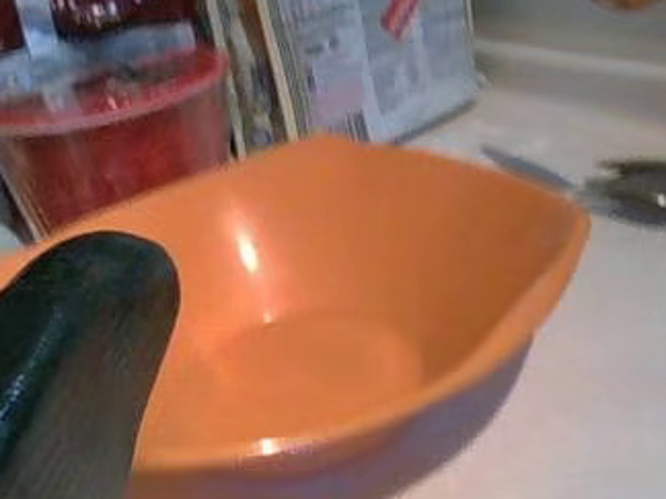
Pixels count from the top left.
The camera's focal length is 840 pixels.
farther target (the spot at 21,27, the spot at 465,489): the spot at 21,27
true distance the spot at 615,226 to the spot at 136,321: 316 mm
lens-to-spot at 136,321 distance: 92 mm
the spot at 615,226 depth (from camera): 371 mm
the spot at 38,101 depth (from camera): 430 mm
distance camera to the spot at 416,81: 492 mm
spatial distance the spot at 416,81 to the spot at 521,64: 78 mm
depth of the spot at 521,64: 523 mm
